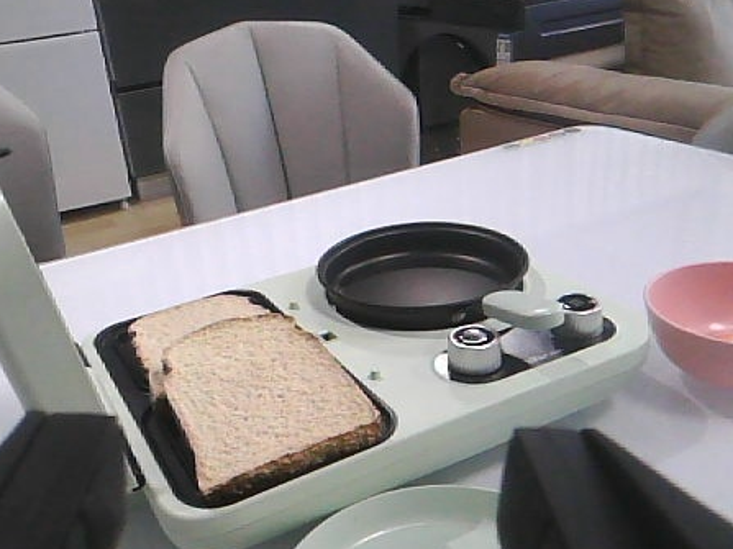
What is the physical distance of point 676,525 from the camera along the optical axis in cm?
8.3

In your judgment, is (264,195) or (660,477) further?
(264,195)

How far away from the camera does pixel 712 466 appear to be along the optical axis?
1.689 feet

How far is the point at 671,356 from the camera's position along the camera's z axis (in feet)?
1.881

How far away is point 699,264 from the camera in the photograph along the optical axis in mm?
639

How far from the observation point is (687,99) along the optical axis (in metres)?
1.611

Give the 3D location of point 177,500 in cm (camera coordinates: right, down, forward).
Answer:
(-10.1, 12.1, 42.4)

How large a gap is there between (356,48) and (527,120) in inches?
22.18

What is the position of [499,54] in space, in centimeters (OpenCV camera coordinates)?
(35.5, -59.1, 220.7)

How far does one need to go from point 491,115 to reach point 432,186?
101.8 centimetres

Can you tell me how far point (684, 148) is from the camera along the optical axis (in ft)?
3.601

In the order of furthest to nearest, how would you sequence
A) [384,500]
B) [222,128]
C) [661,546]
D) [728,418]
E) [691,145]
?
[222,128], [691,145], [728,418], [384,500], [661,546]

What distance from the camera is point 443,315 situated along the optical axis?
1.869ft

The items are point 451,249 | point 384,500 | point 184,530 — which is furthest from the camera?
point 451,249

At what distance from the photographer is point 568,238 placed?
2.805 ft

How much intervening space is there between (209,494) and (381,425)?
110mm

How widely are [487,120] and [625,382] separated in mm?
1535

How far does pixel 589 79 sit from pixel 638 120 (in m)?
0.192

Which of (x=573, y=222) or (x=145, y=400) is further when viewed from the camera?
(x=573, y=222)

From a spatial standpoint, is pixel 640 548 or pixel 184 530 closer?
pixel 640 548

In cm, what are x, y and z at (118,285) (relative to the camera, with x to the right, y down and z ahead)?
(-25.7, 1.2, 82.3)

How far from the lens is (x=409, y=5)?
100.20 inches

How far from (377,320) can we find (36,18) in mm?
2959
